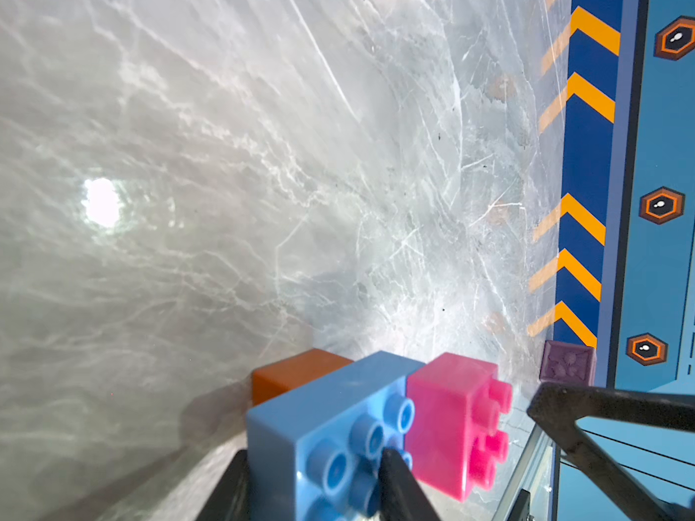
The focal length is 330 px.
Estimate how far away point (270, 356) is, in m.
0.116
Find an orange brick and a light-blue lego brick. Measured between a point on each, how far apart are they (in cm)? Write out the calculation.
Orange brick: at (280, 377), depth ≈ 10.7 cm
Light-blue lego brick: at (320, 430), depth ≈ 7.8 cm
Offset in the image plane ≈ 1.3 cm
Depth offset = 10.7 - 7.8 = 2.9 cm
Total distance = √(offset in the image plane² + depth offset²) = √(1.3² + 2.9²) = 3.2 cm
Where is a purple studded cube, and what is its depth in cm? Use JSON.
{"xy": [568, 362], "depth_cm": 46.3}
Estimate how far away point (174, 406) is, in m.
0.093
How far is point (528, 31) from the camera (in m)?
0.308
